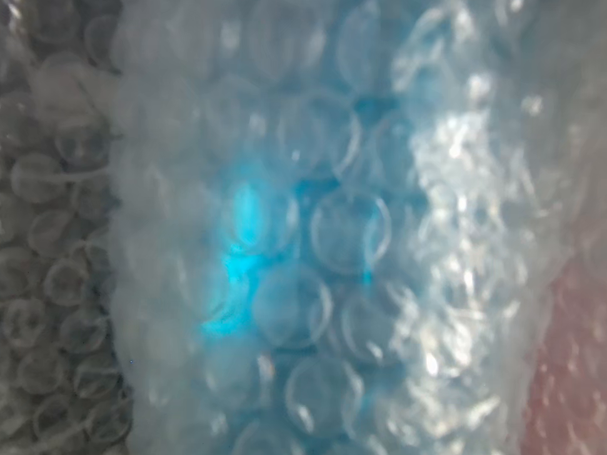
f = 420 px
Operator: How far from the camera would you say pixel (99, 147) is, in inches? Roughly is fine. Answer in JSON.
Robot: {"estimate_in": 4}
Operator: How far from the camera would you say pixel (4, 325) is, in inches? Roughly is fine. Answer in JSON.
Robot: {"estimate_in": 4}
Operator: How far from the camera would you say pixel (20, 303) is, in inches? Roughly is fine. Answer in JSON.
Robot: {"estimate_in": 4}
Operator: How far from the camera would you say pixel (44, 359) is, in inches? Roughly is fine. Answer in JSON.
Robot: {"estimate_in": 4}
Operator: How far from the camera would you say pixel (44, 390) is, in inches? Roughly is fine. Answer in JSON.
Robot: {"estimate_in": 4}
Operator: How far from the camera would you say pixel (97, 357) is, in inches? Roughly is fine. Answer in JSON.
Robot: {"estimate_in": 4}
